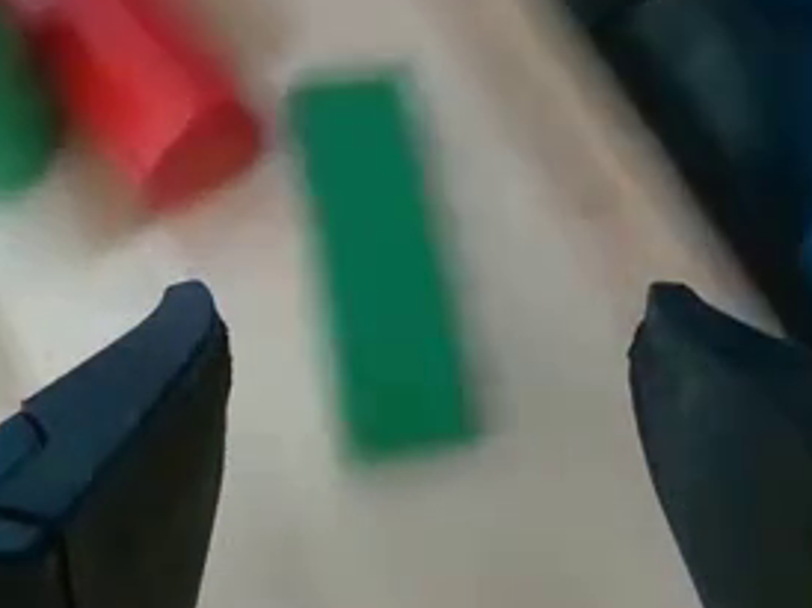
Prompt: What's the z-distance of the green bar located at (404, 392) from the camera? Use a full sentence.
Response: Relative to the camera, the green bar located at (404, 392) sits at a depth of 0.167 m.

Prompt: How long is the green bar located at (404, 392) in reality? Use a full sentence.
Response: Tip to tip, the green bar located at (404, 392) measures about 0.072 m.

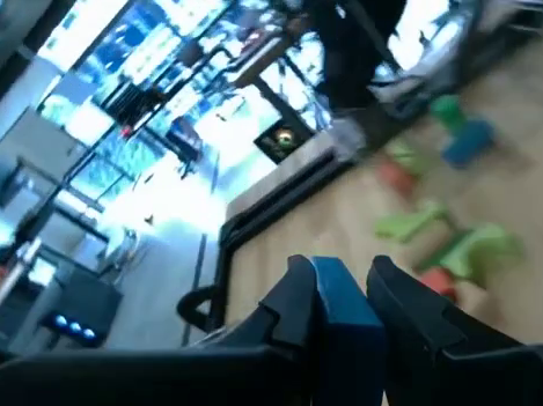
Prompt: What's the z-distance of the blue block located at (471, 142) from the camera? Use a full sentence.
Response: Relative to the camera, the blue block located at (471, 142) sits at a depth of 0.456 m.

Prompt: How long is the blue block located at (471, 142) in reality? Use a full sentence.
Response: Tip to tip, the blue block located at (471, 142) measures about 0.064 m.

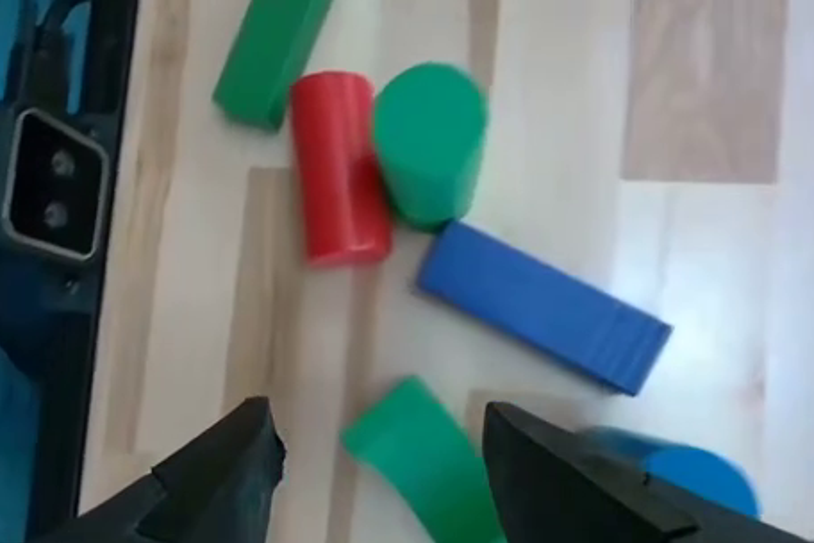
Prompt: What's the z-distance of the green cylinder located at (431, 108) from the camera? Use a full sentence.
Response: Relative to the camera, the green cylinder located at (431, 108) sits at a depth of 0.146 m.

